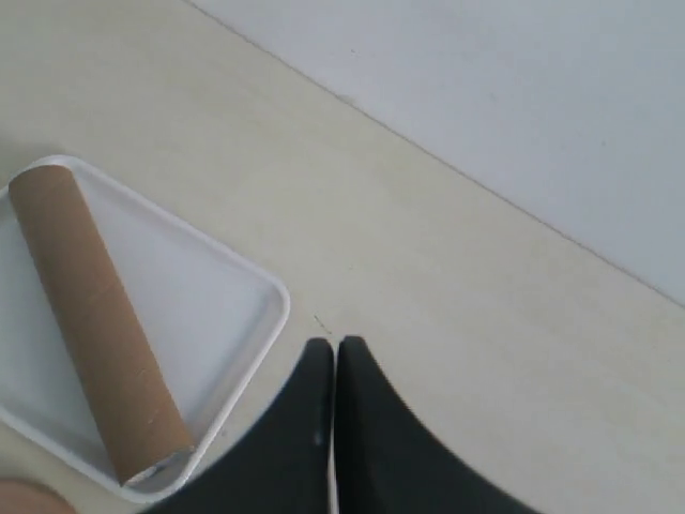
Q: How far does pixel 75,160 lie from the point of view of this shot?
A: 48.8 cm, roughly.
Q: Pixel 350,290 vs pixel 284,103: is the first one nearer the camera? Answer yes or no.
A: Yes.
Q: What's the depth of pixel 557,97 in this frame?
A: 45.2 cm.
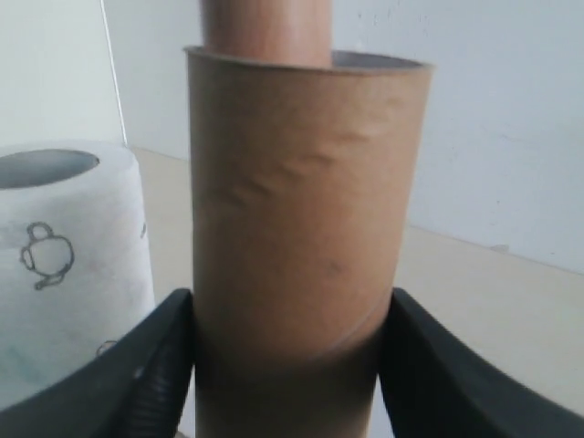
Q: How far does pixel 26,387 lie from the point of view of this shot?
A: 18.0 cm, roughly.
Q: Pixel 17,57 vs pixel 351,354: is the first one nearer the camera? Answer yes or no.
A: No.
Q: What's the depth of pixel 558,26 in this frame?
A: 46.9 cm.
